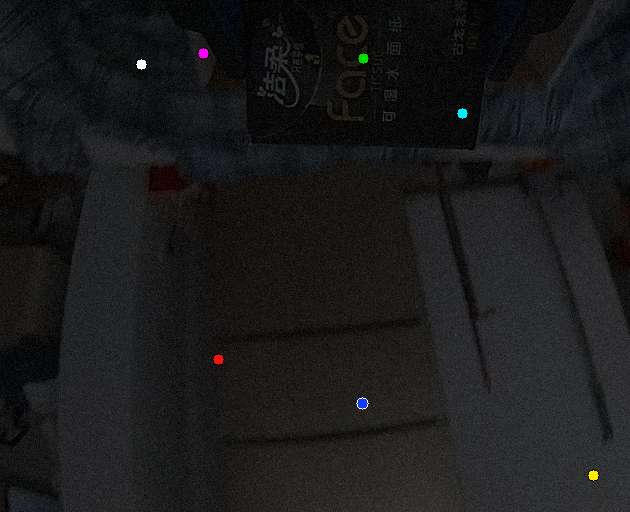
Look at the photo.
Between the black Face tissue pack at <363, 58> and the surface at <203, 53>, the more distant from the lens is the surface at <203, 53>.
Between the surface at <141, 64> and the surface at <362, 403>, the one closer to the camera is the surface at <141, 64>.
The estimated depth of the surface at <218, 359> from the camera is 1.020 metres.
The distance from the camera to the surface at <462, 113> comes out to 0.108 metres.
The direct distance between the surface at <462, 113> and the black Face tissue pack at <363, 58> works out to 0.030 metres.
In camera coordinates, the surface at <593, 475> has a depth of 1.242 metres.
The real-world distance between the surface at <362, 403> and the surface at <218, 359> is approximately 0.345 metres.
